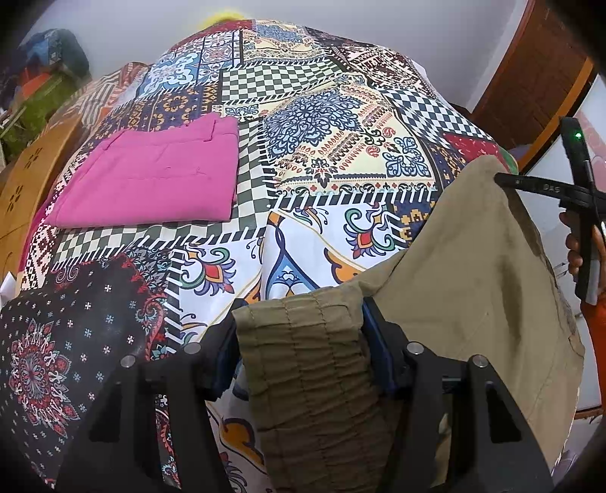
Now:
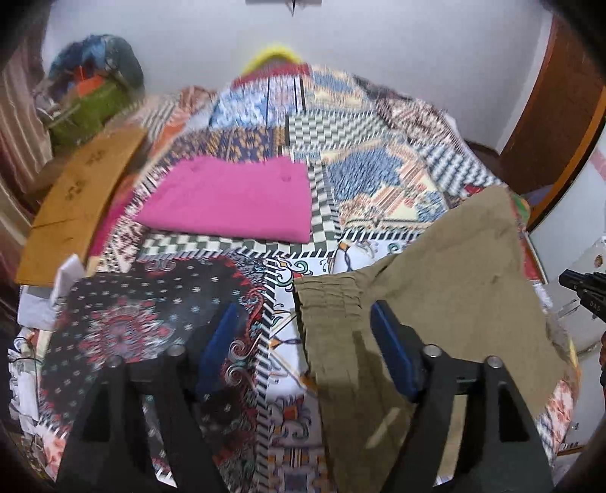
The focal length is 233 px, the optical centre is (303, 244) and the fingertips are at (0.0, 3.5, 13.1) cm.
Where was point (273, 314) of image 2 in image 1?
[182, 331]
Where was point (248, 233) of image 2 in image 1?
[153, 216]
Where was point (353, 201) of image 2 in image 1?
[293, 154]
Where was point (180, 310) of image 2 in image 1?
[75, 335]
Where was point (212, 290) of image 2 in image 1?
[106, 304]
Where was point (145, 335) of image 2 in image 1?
[48, 370]
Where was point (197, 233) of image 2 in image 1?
[101, 226]
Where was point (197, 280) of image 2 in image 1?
[91, 291]
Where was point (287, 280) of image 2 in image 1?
[196, 279]
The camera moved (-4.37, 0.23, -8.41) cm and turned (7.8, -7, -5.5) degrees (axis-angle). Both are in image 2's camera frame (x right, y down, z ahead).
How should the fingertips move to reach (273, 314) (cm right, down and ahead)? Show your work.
Match in image 1: (182, 331)
Lens distortion: too large to triangulate
Estimated depth ~ 22.5 cm
Right of the camera ~ -3.0 cm
Down from the camera ~ 7.0 cm
From the fingertips = (right, down, depth) - fingertips = (-3.0, 7.0, 22.5) - (0.0, 3.5, 13.1) = (-3.0, 3.5, 9.4) cm
Would closing now pinch that exact spot? no
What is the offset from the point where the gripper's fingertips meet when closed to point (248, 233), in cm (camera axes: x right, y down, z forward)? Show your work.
Match in image 1: (153, 216)
Lens distortion: too large to triangulate
Estimated depth ~ 27.8 cm
Right of the camera ~ -6.7 cm
Down from the camera ~ -1.4 cm
From the fingertips = (right, down, depth) - fingertips = (-6.7, -1.4, 27.8) - (0.0, 3.5, 13.1) = (-6.7, -4.9, 14.7) cm
Would closing now pinch that exact spot? no
